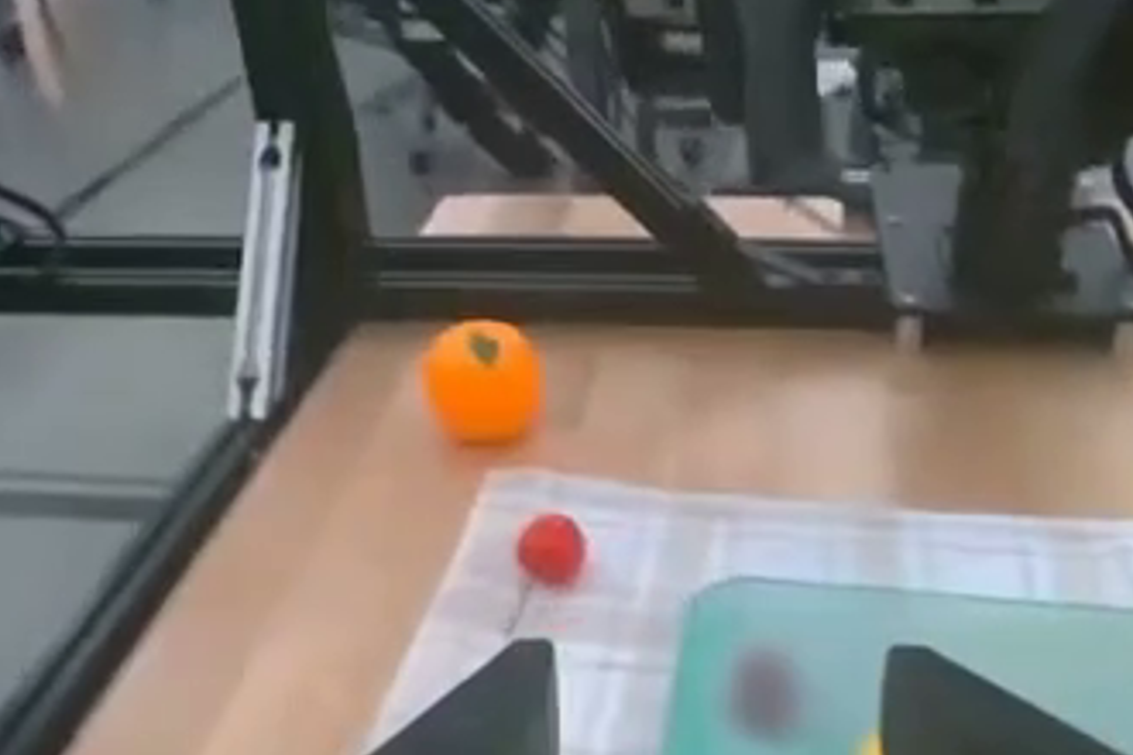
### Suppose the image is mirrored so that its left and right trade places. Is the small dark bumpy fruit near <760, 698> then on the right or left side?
left

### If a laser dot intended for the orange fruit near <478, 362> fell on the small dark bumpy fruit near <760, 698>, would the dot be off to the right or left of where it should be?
right

